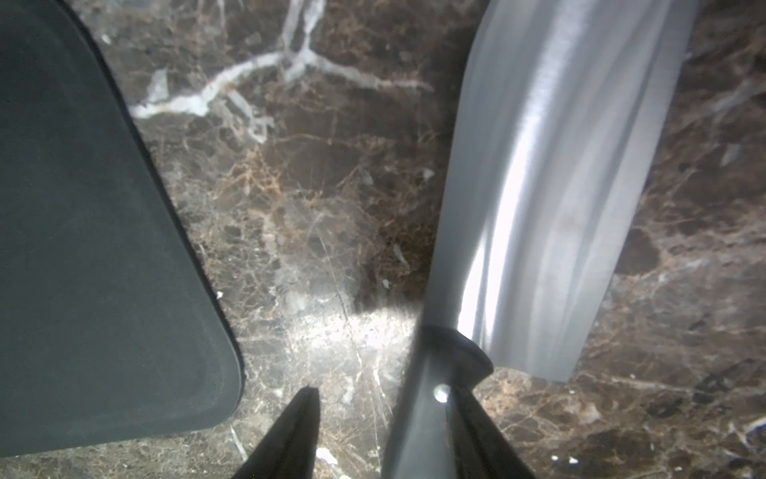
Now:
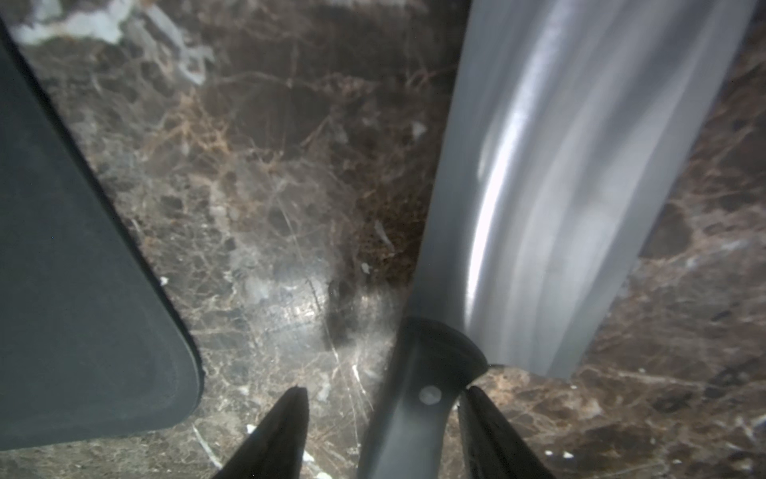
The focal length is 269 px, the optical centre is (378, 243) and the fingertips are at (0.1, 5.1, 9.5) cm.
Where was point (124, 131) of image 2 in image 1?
[202, 178]
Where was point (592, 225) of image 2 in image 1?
[570, 245]
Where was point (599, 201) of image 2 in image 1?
[573, 225]
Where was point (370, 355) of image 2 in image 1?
[389, 361]
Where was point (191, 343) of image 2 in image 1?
[237, 349]
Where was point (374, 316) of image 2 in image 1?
[392, 325]
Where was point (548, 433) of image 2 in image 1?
[552, 438]
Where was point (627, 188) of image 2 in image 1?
[597, 217]
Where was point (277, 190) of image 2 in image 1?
[316, 221]
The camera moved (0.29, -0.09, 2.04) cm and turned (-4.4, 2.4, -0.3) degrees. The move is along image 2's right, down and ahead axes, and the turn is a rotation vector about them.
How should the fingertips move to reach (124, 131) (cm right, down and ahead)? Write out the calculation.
In image 1: (202, 178)
Lens distortion: small
With the camera's turn undone = (202, 178) rotated by (4.4, -2.4, 0.3) degrees = (182, 152)
Shift in x = 182 - 124 = 58 px
Pixels from centre = 182 - 378 = -196 px
Depth = (focal length * move right - pixels from centre * move ahead) / shift = (269 * 0.29 - (-196) * 2.04) / 58 = (78.01 - (-399.84)) / 58 = 477.85 / 58 = 8.2 cm
Right of the camera ≈ -7.8 cm
Down from the camera ≈ -3.2 cm
Offset = (right, down, depth) - fingertips = (-7.8, -3.2, 8.2) - (0.1, 5.1, 9.5) = (-7.9, -8.3, -1.3) cm
If I closed now, would that point be between the fingertips? no
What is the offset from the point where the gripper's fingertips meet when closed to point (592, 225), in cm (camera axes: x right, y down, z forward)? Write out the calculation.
In image 1: (570, 245)
Lens distortion: small
With the camera's turn undone = (570, 245) rotated by (4.4, -2.4, 0.3) degrees = (554, 225)
Shift in x = 554 - 592 = -38 px
Pixels from centre = 554 - 378 = 176 px
Depth = (focal length * move right - pixels from centre * move ahead) / shift = (269 * 0.29 - 176 * 2.04) / (-38) = (78.01 - 359.04) / (-38) = -281.03 / (-38) = 7.4 cm
Right of the camera = (x - centre x) * depth / focal length = (592 - 378) * 7.4 / 269 = 5.9 cm
Down from the camera = (y - centre y) * depth / focal length = (225 - 243) * 7.4 / 269 = -0.5 cm
Offset = (right, down, depth) - fingertips = (5.9, -0.5, 7.4) - (0.1, 5.1, 9.5) = (5.8, -5.6, -2.1) cm
If I closed now, would that point be between the fingertips? no
